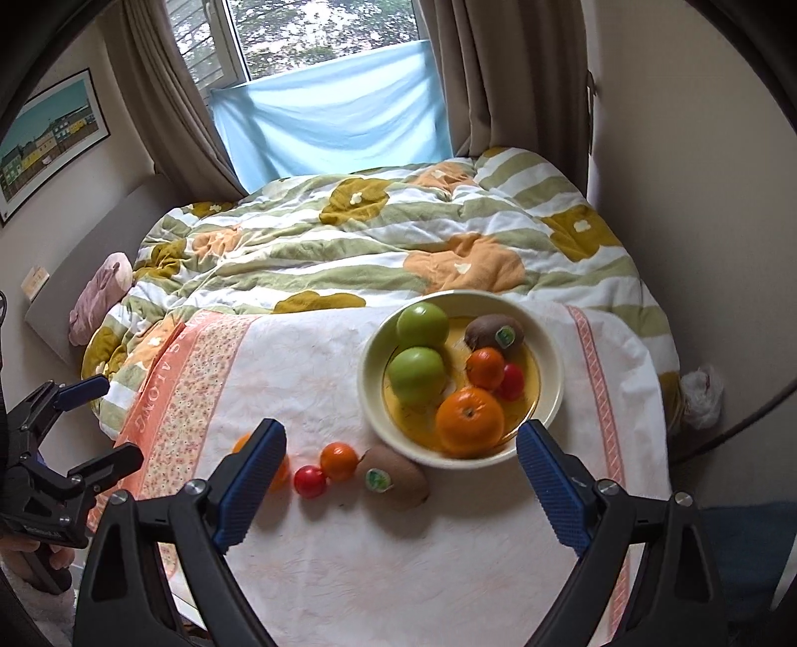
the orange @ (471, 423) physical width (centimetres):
6
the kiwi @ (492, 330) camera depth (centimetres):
28
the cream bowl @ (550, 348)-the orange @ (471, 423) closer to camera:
orange
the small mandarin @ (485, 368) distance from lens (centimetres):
25
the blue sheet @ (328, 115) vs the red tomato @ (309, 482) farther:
blue sheet
